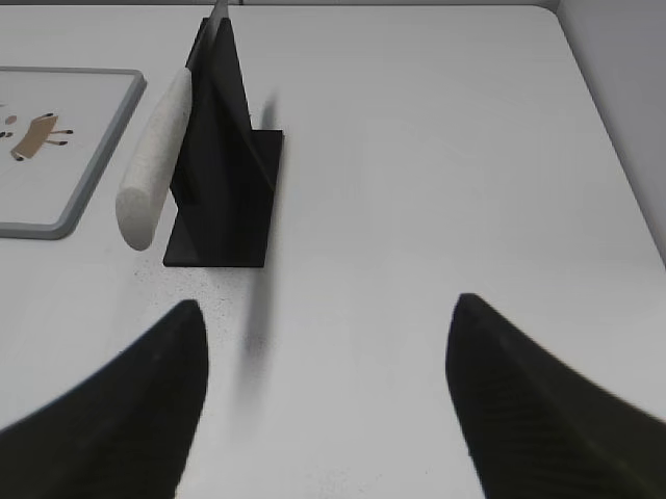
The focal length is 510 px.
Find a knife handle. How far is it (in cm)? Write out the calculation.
Position in the image: (144, 186)
Edges: (135, 150), (175, 163)
Size in the image = √((175 - 135)² + (163 - 150)²) = 42 px
Actual size ≈ 2.1 cm
Depth = focal length × actual size / size in the image = 510 × 2.1 / 42 = 25.5 cm
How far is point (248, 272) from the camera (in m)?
0.394
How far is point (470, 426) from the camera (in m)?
0.103
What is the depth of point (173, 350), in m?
0.095
